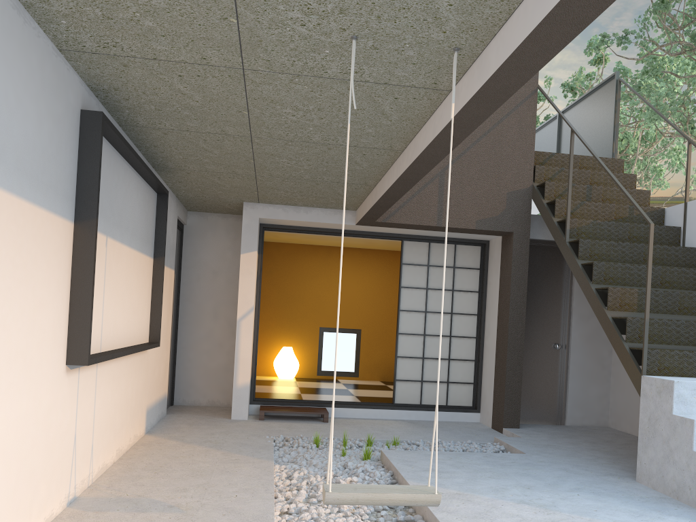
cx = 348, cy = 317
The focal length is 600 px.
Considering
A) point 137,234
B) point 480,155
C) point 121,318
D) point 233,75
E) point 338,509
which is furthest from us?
point 480,155

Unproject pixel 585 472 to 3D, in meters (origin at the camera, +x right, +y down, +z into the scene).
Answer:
(1.70, 1.11, 4.31)

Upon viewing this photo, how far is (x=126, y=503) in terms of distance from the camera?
10.7 feet

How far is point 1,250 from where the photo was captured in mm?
2221

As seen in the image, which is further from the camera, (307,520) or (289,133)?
(289,133)

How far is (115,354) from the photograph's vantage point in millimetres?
3547

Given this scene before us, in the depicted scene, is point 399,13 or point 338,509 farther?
point 338,509

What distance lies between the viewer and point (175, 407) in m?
6.56

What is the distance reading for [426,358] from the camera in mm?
6732

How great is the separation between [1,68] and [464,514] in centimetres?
288

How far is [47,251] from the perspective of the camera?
2679 millimetres

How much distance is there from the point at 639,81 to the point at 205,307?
7.65 metres

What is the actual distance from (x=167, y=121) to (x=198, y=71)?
854mm

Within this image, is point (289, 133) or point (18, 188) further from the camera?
point (289, 133)

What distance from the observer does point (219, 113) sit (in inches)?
134

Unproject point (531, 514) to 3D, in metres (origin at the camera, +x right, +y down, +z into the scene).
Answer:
(1.00, 1.07, 3.26)

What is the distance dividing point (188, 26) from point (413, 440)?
4.02 m

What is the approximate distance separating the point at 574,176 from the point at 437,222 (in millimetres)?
1535

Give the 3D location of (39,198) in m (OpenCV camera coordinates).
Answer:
(-1.31, -0.50, 2.55)

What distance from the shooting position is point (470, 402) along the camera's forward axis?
681 cm

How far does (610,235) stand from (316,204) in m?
2.75

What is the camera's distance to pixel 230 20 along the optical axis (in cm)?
231

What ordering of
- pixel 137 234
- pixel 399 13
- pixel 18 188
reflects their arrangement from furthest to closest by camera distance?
1. pixel 137 234
2. pixel 18 188
3. pixel 399 13
